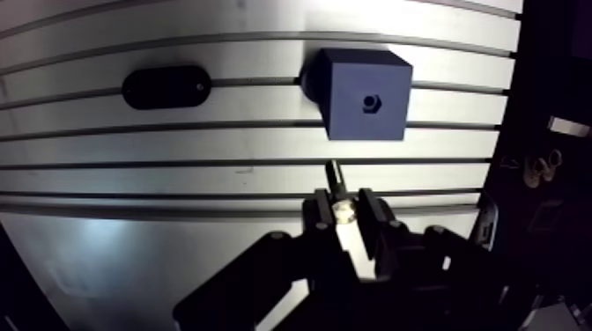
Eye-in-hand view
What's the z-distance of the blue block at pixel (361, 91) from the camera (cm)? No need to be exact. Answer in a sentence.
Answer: The distance from the camera to the blue block at pixel (361, 91) is 29 centimeters.
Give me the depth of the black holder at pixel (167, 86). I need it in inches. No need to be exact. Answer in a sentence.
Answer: The distance from the camera to the black holder at pixel (167, 86) is 13 inches.
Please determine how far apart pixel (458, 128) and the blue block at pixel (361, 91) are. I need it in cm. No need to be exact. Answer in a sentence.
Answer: The distance from pixel (458, 128) to the blue block at pixel (361, 91) is 18 centimeters.
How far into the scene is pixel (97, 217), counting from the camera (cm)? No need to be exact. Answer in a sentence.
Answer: In camera coordinates, pixel (97, 217) has a depth of 43 centimeters.
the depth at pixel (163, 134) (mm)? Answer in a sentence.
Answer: Looking through the camera, pixel (163, 134) is about 384 millimeters away.
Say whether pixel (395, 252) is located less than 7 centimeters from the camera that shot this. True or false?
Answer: False.
